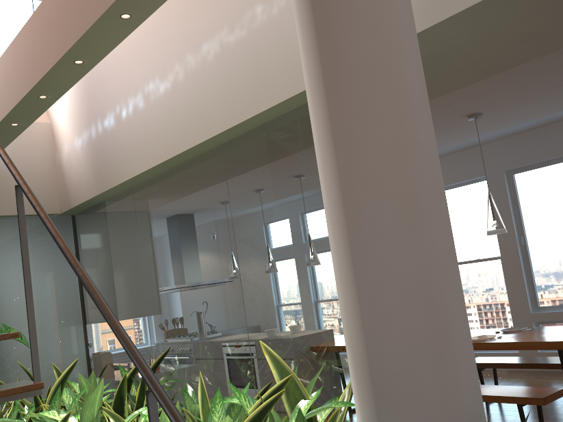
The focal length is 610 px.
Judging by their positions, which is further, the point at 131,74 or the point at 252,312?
the point at 131,74

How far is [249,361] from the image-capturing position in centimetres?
350

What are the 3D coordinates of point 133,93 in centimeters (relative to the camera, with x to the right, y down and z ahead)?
(-102, -81, 416)

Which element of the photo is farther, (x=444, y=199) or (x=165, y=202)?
(x=165, y=202)

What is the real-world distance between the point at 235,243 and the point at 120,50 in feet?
5.76

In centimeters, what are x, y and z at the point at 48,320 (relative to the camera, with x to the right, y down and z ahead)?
(-198, 93, 512)

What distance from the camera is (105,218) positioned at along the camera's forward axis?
4923 mm

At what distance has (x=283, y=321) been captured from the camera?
10.7 feet

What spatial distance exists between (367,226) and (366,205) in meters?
0.05

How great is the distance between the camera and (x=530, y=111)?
5162 mm

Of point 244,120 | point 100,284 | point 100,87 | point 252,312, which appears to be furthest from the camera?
point 100,284

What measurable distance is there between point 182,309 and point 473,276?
4.75m

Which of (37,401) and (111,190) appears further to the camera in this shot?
(111,190)

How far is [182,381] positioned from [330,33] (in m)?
3.07

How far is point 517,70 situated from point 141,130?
2498 mm

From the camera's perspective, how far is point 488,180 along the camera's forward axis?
24.2 ft

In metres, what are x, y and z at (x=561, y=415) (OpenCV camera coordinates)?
(2.30, 1.68, 5.01)

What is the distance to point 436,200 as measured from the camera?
5.10 feet

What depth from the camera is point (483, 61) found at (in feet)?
9.32

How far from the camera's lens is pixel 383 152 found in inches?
60.0

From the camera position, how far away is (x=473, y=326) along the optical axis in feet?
25.2

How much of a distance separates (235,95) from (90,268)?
2.61 meters

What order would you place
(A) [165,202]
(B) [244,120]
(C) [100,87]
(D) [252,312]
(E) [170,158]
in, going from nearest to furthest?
(B) [244,120] → (D) [252,312] → (E) [170,158] → (A) [165,202] → (C) [100,87]
